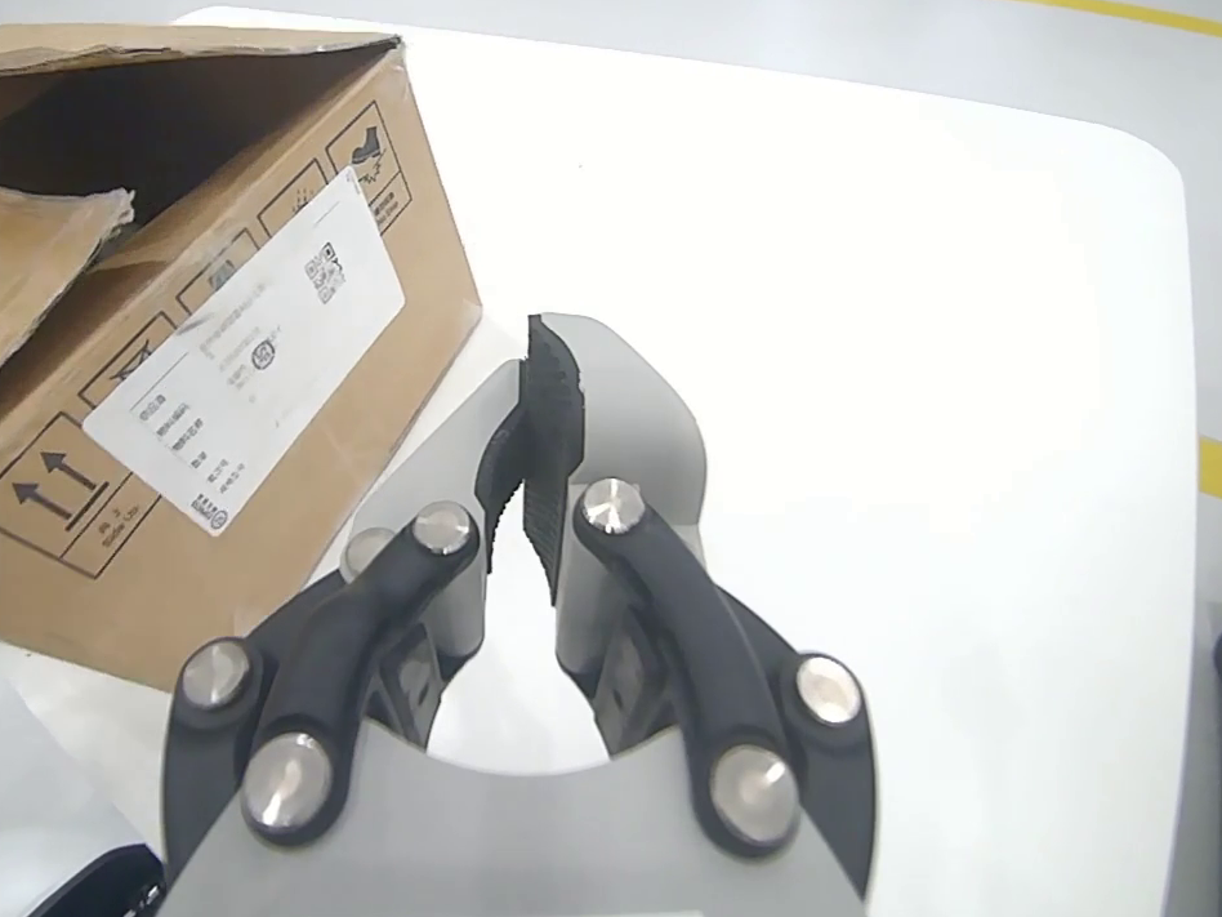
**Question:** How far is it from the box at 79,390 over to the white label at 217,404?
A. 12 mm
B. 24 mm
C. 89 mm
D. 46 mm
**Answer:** D

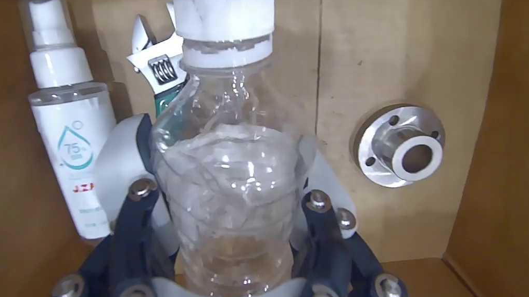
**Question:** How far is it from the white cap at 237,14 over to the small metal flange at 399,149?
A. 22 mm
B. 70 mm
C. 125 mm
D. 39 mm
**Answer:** C

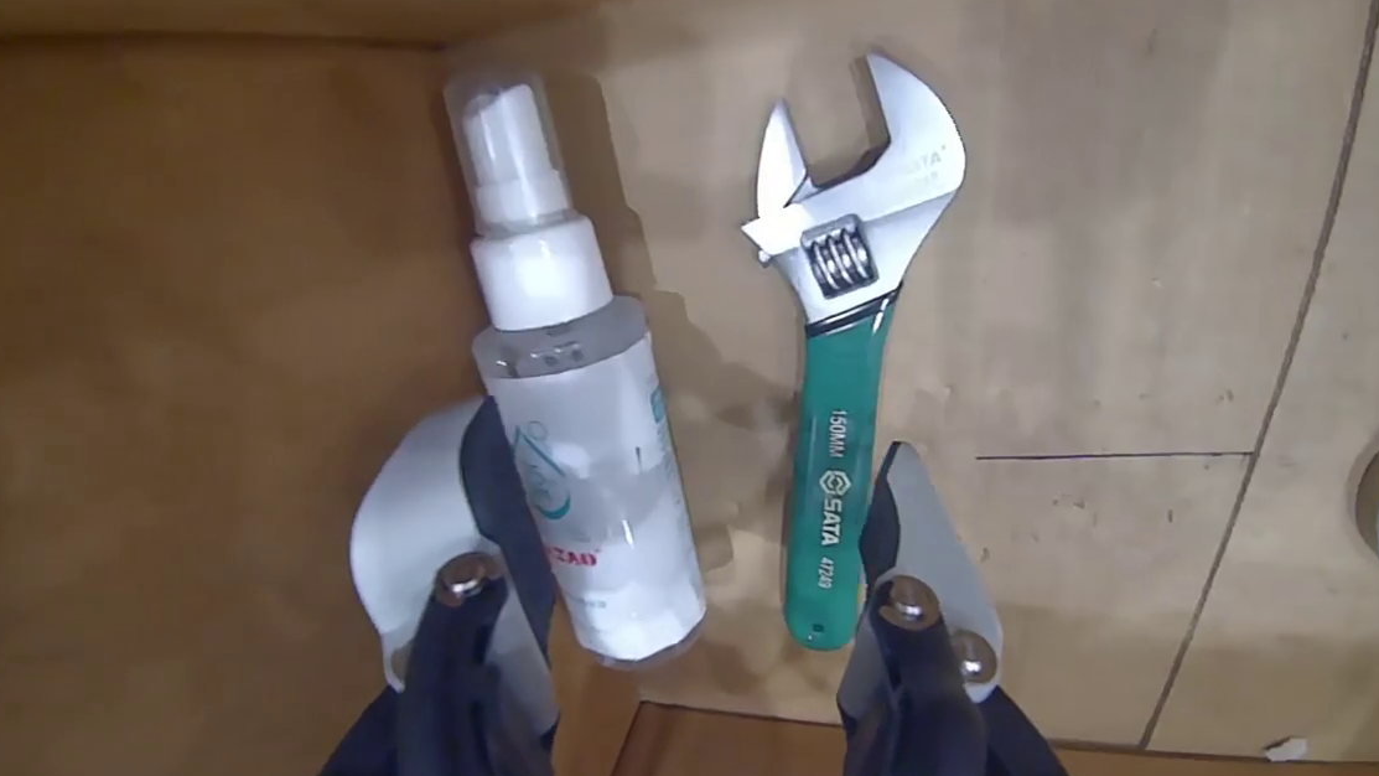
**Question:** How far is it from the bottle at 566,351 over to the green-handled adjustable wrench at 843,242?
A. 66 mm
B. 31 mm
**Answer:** A

